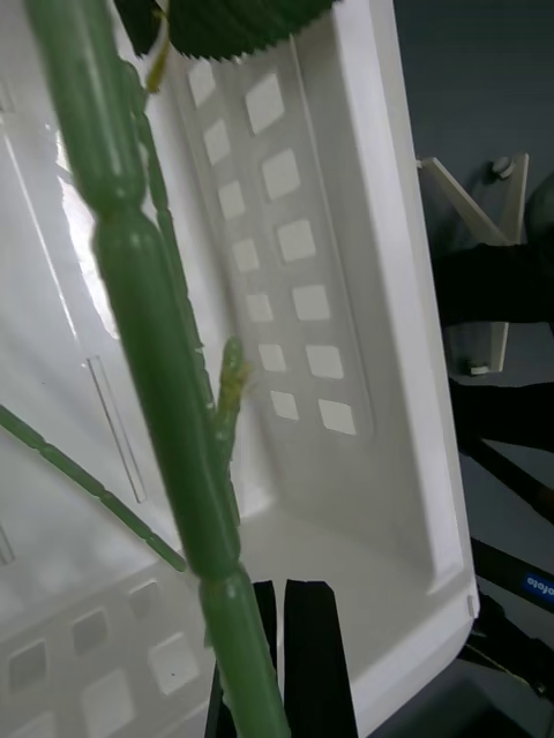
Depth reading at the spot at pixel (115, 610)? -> roughly 20.4 cm
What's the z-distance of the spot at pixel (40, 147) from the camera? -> roughly 18.5 cm
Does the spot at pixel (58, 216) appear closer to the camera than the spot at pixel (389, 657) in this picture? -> no
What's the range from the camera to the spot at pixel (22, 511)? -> roughly 19.3 cm
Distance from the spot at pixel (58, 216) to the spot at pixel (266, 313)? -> roughly 9.8 cm
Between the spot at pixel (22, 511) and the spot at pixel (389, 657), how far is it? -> roughly 15.8 cm
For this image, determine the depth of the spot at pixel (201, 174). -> roughly 21.2 cm
